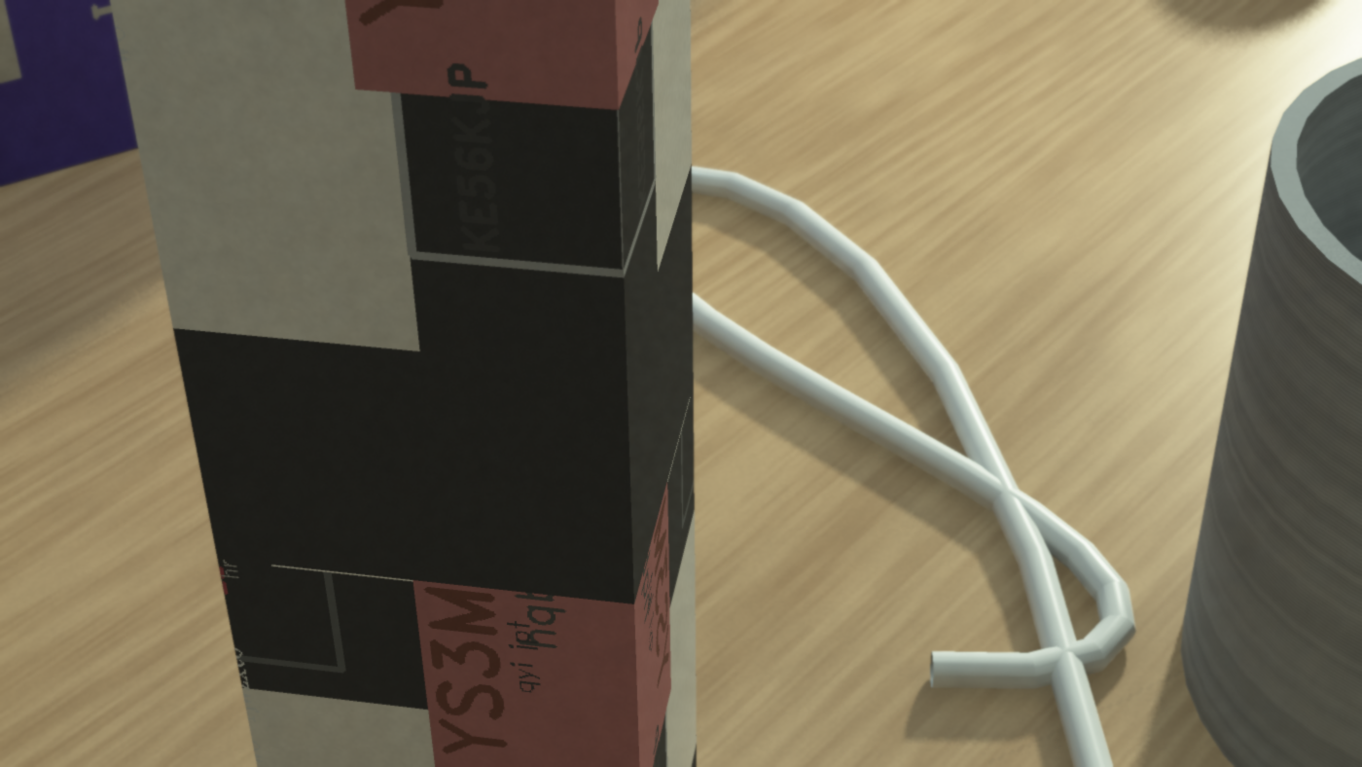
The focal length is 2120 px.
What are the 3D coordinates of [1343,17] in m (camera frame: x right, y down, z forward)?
(0.143, -0.079, 0.458)

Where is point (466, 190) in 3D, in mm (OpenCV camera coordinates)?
(-19, -17, 189)

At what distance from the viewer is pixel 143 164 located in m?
0.194

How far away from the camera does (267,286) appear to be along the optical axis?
0.655 feet

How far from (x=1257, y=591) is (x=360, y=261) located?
13.4 centimetres

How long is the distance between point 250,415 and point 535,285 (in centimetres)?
3.5

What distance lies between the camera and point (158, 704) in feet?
0.983

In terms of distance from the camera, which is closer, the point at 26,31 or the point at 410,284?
the point at 410,284

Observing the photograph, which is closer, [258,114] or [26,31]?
[258,114]

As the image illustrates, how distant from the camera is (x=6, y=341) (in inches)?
14.53

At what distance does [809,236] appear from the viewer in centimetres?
38.7

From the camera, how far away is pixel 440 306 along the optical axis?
19.8 cm

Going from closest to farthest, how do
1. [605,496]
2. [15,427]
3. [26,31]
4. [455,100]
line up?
[455,100] → [605,496] → [15,427] → [26,31]

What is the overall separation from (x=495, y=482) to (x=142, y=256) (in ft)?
0.655

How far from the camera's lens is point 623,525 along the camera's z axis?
0.210m

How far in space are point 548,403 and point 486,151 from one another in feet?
0.092

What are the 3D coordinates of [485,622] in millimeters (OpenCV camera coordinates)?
(-20, 25, 222)

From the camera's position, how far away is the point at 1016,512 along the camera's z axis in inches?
12.70

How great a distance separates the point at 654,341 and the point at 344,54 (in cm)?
4.7

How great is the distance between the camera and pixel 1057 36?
453 millimetres

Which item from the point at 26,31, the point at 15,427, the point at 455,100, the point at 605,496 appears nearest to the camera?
the point at 455,100

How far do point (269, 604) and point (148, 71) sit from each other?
0.064 meters

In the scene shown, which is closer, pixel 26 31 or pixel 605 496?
pixel 605 496
